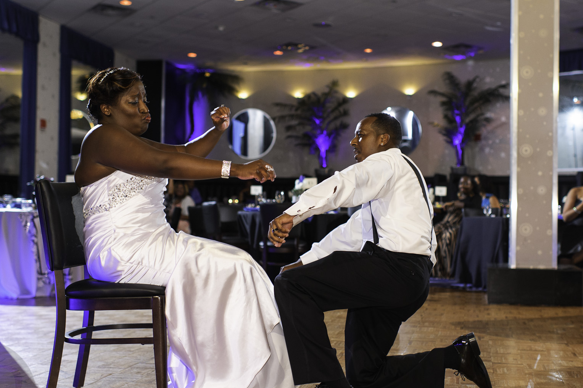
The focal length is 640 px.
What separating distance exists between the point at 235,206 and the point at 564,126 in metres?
7.20

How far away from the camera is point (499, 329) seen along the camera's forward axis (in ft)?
13.5

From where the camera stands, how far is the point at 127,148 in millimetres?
2343

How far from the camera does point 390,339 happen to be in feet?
8.54

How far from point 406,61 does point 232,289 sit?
35.3 ft

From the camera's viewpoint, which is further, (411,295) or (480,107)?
(480,107)

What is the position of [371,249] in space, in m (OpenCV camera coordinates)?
(0.31, 0.21, 2.41)

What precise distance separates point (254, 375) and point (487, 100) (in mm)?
10676

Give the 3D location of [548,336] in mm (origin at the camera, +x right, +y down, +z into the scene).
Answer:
(1584, 879, 3892)

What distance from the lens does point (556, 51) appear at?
533 cm

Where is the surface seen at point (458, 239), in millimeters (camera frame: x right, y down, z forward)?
(1686, 454, 6379)

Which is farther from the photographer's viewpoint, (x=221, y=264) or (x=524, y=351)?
(x=524, y=351)

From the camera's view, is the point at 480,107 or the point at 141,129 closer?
the point at 141,129

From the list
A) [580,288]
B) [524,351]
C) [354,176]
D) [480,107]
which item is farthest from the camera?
[480,107]

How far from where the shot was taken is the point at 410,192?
243cm

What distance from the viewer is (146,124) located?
258 cm

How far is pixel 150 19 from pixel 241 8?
1517mm

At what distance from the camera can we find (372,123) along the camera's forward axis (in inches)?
101

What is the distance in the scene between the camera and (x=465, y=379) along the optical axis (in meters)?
2.82

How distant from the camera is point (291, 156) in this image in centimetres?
1337

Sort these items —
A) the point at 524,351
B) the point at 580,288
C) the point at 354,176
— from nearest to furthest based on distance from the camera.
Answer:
the point at 354,176, the point at 524,351, the point at 580,288

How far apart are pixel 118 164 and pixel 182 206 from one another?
6.22 meters

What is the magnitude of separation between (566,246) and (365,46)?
6070mm
